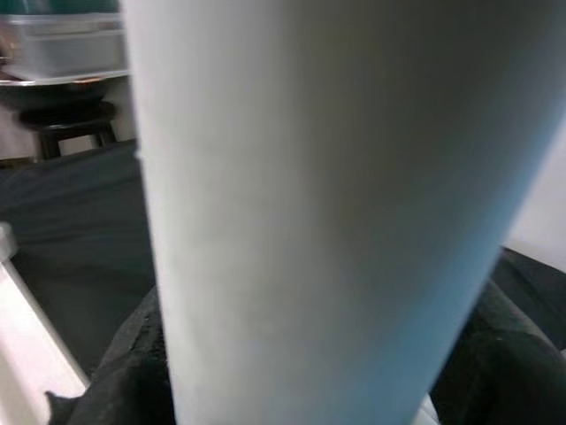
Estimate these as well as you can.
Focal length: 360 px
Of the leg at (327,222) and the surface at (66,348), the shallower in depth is the leg at (327,222).
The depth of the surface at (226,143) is 5 centimetres.
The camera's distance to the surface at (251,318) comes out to 6 centimetres.
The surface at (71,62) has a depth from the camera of 79 centimetres.
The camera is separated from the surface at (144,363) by 7 centimetres.
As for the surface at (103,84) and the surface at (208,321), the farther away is the surface at (103,84).
